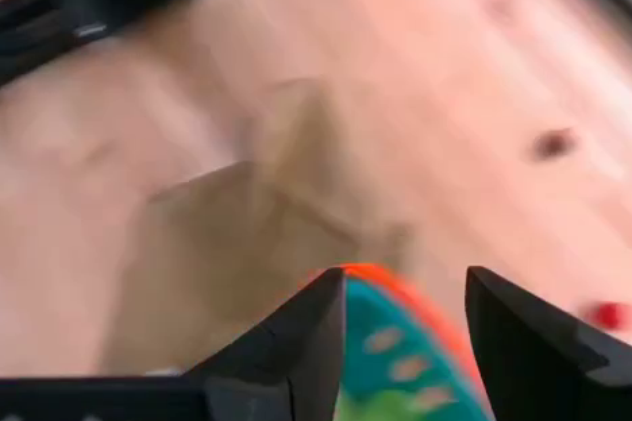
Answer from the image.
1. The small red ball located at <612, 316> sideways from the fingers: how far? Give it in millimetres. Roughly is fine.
Right 174 millimeters.
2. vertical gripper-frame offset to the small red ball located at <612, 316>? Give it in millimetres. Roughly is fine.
Down 137 millimeters.
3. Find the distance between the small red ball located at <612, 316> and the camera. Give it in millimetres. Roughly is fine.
332 millimeters.
